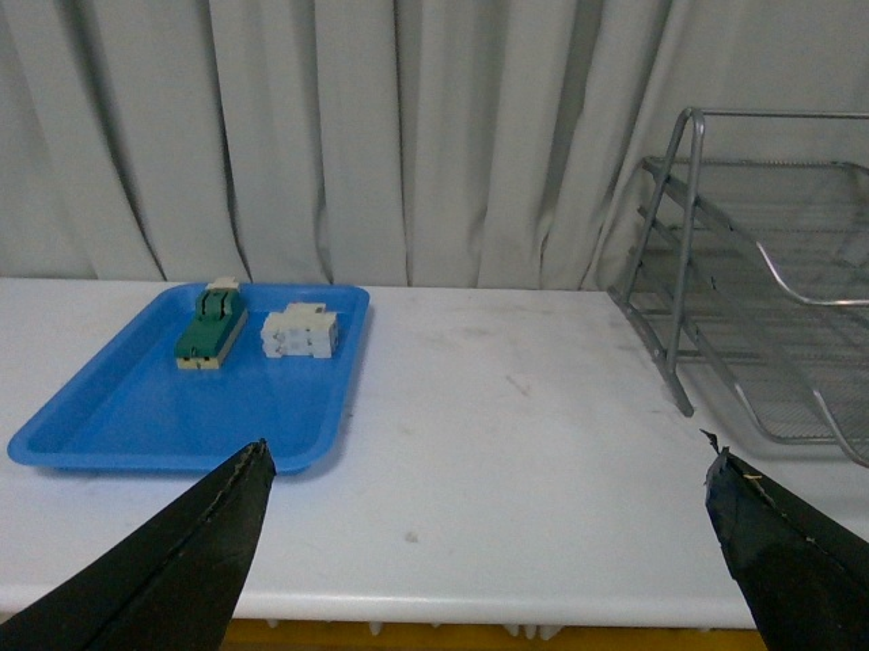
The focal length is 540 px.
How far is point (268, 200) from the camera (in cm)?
67.6
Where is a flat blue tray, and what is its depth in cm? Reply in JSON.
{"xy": [137, 408], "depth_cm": 52.2}
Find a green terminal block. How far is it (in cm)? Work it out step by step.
Pixel: (211, 327)
Opposite edges: (192, 319), (235, 339)
Apparent size = sqrt((235 - 192)^2 + (339 - 319)^2) = 47 px
Real size: about 5.4 cm
Distance = focal length * real size / apparent size = 540 * 5.4 / 47 = 62.0 cm
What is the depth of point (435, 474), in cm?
45.3
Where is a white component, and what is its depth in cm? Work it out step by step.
Pixel: (300, 332)
Opposite edges: (261, 330), (337, 330)
Apparent size = 337 - 261 = 76 px
Real size: about 8.2 cm
Distance = focal length * real size / apparent size = 540 * 8.2 / 76 = 58.3 cm
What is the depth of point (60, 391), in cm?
49.4
